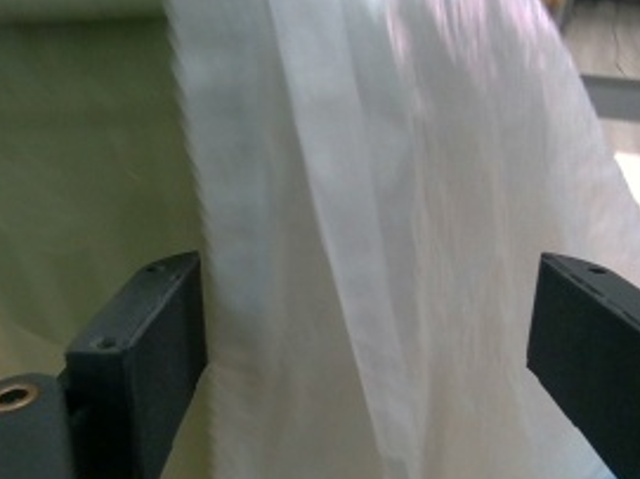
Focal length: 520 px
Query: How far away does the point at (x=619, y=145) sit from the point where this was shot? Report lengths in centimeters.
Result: About 217.2 cm
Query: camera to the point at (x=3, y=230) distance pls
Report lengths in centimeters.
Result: About 14.1 cm
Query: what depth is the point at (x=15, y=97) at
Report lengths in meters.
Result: About 0.123 m
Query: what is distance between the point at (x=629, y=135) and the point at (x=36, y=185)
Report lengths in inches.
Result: About 102.4 in
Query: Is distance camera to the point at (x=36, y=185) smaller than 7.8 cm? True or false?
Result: False
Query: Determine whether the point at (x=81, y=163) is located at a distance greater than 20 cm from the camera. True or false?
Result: False
